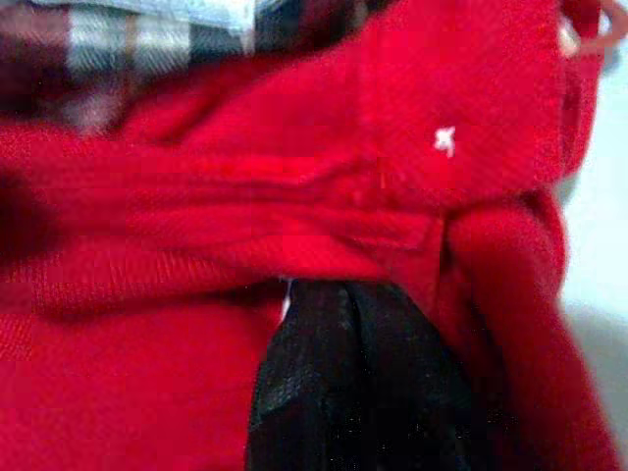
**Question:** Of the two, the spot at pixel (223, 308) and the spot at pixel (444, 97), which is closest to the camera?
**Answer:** the spot at pixel (444, 97)

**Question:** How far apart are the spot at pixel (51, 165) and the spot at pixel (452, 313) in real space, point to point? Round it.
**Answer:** around 8 centimeters

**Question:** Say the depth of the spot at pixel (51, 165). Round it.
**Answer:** around 7 centimeters

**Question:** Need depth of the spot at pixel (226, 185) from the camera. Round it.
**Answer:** around 8 centimeters

